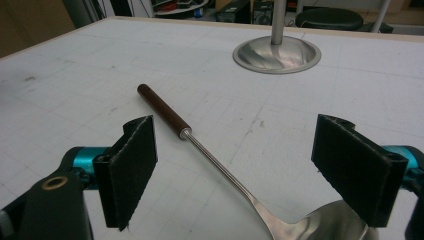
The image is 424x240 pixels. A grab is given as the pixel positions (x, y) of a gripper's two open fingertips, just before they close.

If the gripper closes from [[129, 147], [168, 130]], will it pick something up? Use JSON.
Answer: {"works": false, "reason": "finger_hits_object"}

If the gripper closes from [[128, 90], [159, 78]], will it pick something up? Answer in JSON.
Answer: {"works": false, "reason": "misses"}

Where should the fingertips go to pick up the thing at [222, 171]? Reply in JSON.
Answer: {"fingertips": [[165, 139], [194, 123]]}

